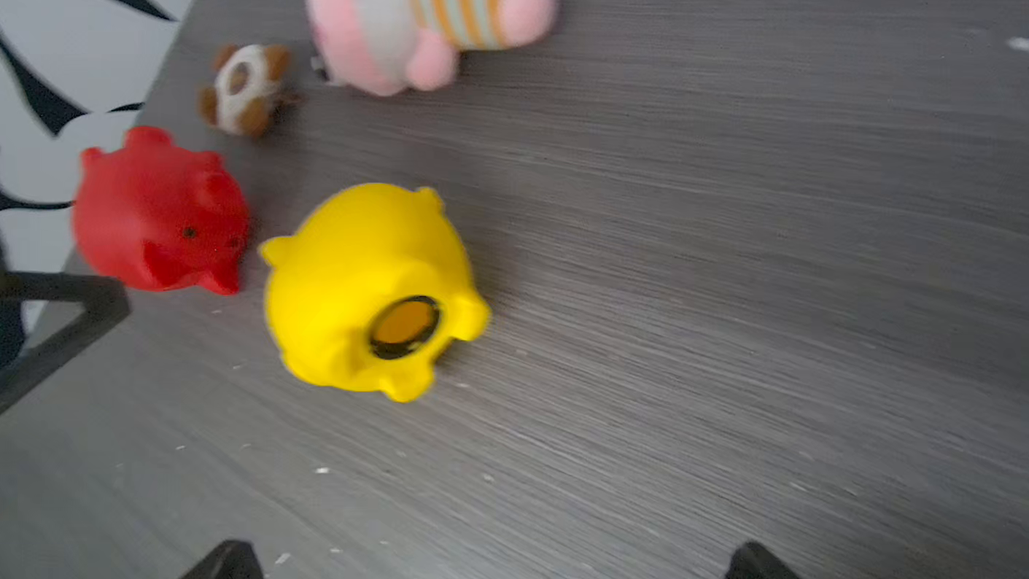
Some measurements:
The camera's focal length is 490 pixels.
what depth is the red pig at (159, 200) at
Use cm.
34.0 cm
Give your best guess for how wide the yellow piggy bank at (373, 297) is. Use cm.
10.5 cm
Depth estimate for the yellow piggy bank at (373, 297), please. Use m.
0.236 m
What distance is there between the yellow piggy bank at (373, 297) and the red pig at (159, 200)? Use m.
0.214 m
